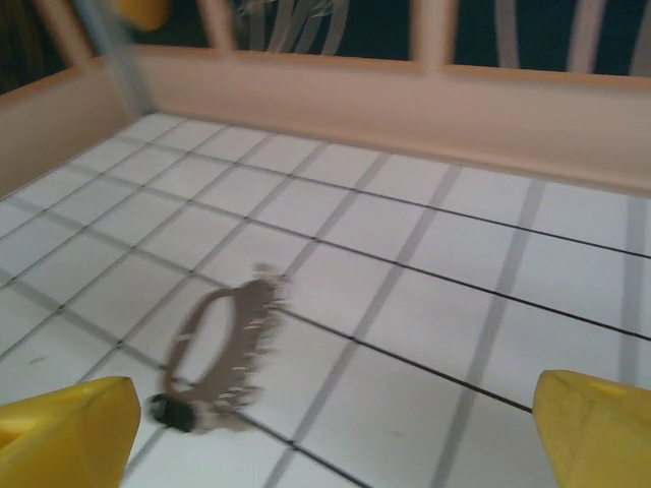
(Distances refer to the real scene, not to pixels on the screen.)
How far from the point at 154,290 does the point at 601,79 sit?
529mm

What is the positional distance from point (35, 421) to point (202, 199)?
1.620 feet

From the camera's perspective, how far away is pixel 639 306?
33.9cm

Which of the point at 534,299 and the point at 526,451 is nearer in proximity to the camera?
the point at 526,451

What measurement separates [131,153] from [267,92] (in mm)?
249

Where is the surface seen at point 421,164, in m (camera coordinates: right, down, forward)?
(0.129, -0.113, 0.538)

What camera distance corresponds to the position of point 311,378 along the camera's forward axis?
0.328 m

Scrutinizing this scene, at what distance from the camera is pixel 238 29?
622mm

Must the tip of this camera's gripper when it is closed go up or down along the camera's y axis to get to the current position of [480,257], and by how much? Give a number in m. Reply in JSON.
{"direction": "up", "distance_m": 0.025}

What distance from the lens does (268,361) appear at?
0.345 meters

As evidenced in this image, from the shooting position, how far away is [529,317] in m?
0.345

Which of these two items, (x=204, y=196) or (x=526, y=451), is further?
(x=204, y=196)

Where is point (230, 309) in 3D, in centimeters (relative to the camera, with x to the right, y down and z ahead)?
(-9.3, 6.0, 39.3)

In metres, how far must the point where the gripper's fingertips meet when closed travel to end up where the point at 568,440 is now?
0.049

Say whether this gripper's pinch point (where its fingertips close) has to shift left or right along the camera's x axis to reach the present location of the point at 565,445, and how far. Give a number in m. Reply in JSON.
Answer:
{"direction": "right", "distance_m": 0.047}

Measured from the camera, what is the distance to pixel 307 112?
652mm

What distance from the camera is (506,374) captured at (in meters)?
0.310

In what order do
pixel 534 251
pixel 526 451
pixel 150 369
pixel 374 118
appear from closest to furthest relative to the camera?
1. pixel 526 451
2. pixel 150 369
3. pixel 534 251
4. pixel 374 118

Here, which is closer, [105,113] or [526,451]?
[526,451]

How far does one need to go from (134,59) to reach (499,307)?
0.798 m

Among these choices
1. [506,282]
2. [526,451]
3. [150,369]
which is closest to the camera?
[526,451]

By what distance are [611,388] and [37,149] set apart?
2.808 ft

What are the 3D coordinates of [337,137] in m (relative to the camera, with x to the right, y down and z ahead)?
(0.020, -0.179, 0.653)

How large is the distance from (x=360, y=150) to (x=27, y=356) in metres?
0.461

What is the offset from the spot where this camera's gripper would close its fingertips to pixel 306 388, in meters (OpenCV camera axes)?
(-0.017, 0.078, 0.229)

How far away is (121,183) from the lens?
0.601 meters

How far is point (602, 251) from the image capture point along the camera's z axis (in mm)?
390
